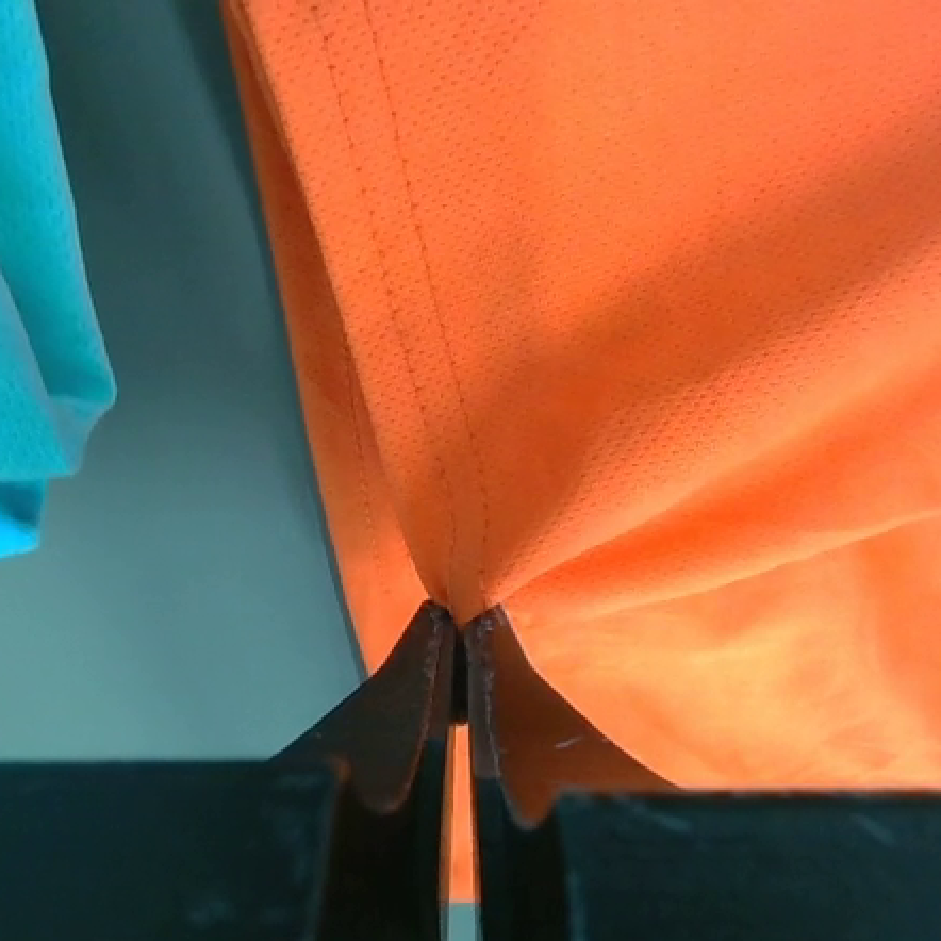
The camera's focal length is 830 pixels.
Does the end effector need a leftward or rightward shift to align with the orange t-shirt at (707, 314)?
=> right
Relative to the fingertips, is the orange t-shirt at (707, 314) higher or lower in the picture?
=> higher
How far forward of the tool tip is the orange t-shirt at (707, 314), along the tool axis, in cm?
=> 4.1
